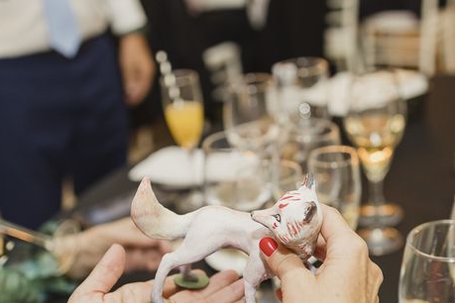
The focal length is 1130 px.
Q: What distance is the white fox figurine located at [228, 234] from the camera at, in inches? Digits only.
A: 38.4
